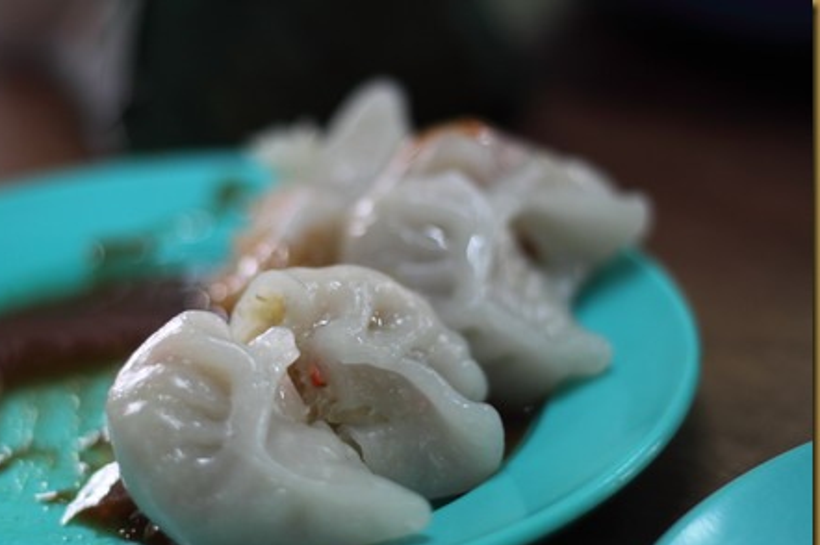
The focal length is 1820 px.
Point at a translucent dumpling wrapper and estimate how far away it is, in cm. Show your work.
Location: (243, 453)
Opposite edges: (125, 367), (381, 542)
Size in pixels = √((381 - 125)² + (542 - 367)²) = 310 px
Real size ≈ 6.6 cm
Depth = focal length × real size / size in pixels = 1820 × 6.6 / 310 = 38.7 cm
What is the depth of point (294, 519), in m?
0.381
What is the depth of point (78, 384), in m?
0.511
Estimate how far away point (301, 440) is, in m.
0.399
